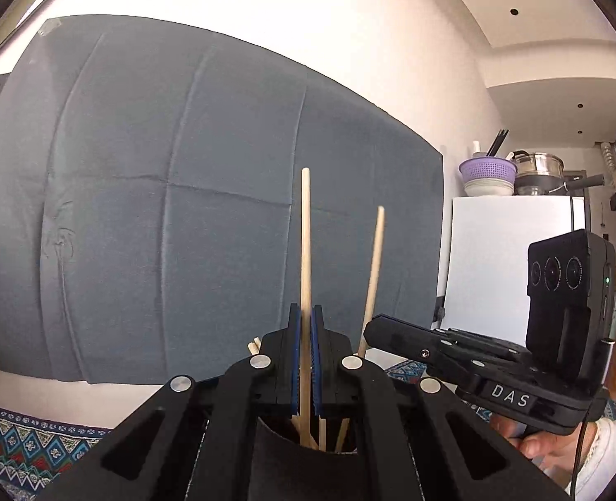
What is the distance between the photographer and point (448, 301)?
80.8 centimetres

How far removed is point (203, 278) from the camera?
352mm

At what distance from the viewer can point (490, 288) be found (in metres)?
0.686

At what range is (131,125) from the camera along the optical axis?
0.874 feet

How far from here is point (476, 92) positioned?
1.156 meters

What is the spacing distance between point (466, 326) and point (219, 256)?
0.824 metres

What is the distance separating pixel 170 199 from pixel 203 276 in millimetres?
123

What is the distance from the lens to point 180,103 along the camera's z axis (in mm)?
305

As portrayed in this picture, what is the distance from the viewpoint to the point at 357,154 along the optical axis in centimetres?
52.1

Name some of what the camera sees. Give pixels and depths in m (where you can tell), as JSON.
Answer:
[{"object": "patterned cloth", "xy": [23, 439]}, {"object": "dark holder", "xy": [304, 480]}, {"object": "wall-hung grey sheet", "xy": [180, 187], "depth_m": 0.321}]

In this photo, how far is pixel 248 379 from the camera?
0.069 meters

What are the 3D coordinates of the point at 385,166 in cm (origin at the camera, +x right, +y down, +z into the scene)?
(18.9, -20.5, 57.8)

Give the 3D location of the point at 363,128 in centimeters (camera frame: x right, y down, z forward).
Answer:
(12.8, -27.9, 52.8)

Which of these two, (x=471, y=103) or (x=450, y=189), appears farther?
(x=471, y=103)

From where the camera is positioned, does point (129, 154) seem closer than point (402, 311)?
Yes

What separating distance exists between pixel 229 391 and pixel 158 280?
12.27 inches

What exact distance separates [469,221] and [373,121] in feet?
1.671
